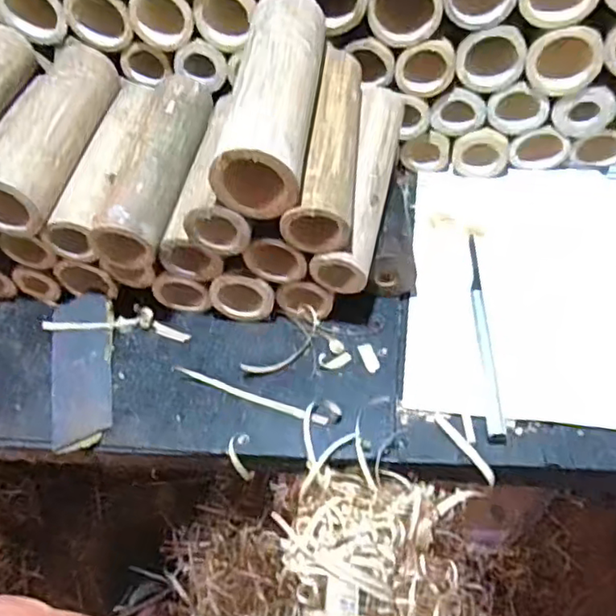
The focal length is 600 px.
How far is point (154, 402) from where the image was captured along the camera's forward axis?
46.7 centimetres

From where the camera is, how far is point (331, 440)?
1.401 feet

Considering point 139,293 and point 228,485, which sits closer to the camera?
point 139,293

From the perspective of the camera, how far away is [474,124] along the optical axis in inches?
21.99

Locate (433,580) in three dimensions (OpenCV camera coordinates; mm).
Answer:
(140, 306, 672)

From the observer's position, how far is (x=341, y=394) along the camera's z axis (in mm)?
450

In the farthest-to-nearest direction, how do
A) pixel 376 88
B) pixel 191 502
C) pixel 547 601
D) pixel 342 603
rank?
pixel 191 502, pixel 547 601, pixel 376 88, pixel 342 603

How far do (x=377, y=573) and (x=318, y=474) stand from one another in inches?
3.03

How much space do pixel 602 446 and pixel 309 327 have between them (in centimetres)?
22.9

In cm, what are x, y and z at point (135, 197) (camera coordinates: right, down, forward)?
(-12.6, -8.1, 44.1)

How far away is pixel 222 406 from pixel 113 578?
71.7cm

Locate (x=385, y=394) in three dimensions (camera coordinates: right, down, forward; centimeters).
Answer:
(5.7, 6.4, 44.9)

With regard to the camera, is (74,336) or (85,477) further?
(85,477)

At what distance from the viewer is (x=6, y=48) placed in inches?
20.06

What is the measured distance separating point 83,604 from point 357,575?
76.7cm

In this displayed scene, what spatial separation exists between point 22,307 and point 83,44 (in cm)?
24.0

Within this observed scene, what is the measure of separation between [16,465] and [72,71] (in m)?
0.704

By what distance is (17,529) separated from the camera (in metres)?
0.962

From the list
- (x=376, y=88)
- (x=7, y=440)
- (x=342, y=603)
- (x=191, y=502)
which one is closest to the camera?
(x=342, y=603)

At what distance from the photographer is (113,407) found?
46.6 cm

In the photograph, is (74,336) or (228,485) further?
(228,485)

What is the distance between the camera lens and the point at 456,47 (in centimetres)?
50.9

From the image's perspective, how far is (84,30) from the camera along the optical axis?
53.1 cm
